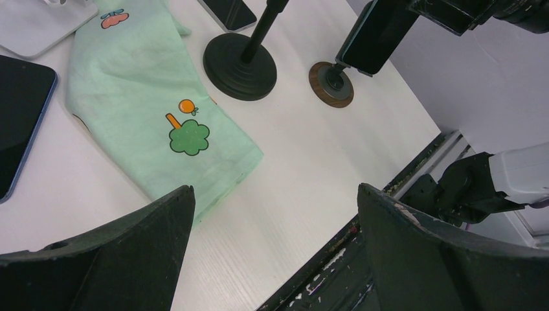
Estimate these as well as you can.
**If the robot's leftward approach in the camera view was meant to end in line with the phone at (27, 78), which error did it make, overshot or stopped short?**
stopped short

**After spinning the image a half circle, would the phone lie left or right of centre?**
right

